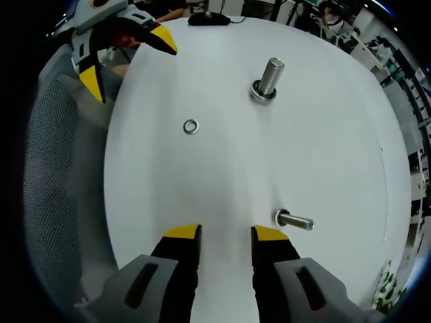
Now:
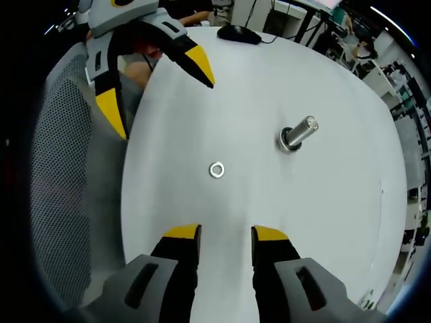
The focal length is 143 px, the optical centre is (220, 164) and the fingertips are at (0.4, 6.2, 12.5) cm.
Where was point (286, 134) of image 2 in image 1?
[258, 86]
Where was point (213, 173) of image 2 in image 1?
[188, 129]
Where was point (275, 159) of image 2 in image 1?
[250, 111]
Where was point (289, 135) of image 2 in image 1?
[261, 86]
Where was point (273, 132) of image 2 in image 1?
[246, 87]
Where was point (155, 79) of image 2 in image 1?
[133, 66]
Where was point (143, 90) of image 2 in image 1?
[122, 77]
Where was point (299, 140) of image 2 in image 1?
[271, 85]
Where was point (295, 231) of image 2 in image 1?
[289, 192]
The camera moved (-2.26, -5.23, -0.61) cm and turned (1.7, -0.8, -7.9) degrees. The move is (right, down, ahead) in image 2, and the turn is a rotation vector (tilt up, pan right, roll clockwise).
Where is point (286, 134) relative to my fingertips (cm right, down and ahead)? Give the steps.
In image 1: (258, 86)
Lens distortion: too large to triangulate
Estimated depth ≈ 17.4 cm
Right of the camera ≈ 8.8 cm
Down from the camera ≈ -3.9 cm
From the fingertips = (right, down, depth) − fingertips = (8.8, -3.9, 17.4) − (0.4, 6.2, 12.5) = (8.4, -10.1, 4.9) cm
Between the fingers? no
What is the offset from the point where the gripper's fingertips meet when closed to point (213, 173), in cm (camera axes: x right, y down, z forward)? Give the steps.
In image 1: (188, 129)
Lens distortion: small
With the camera's turn undone = (188, 129) rotated by (-1.7, 0.8, 7.9) degrees = (195, 130)
Parallax in y = 130 − 173 = -43 px
Pixels from centre = 130 − 164 = -34 px
Depth = (focal length × move down − pixels from centre × move ahead) ÷ parallax = (143 × (-5.23) − (-34) × (-0.61)) ÷ (-43) = (-747.89 − 20.74) ÷ (-43) = -768.63 ÷ (-43) = 17.9 cm
Right of the camera = (x − centre x) × depth ÷ focal length = (213 − 220) × 17.9 ÷ 143 = -0.9 cm
Down from the camera = (y − centre y) × depth ÷ focal length = (173 − 164) × 17.9 ÷ 143 = 1.1 cm
From the fingertips = (right, down, depth) − fingertips = (-0.9, 1.1, 17.9) − (0.4, 6.2, 12.5) = (-1.3, -5.1, 5.4) cm
Between the fingers? no
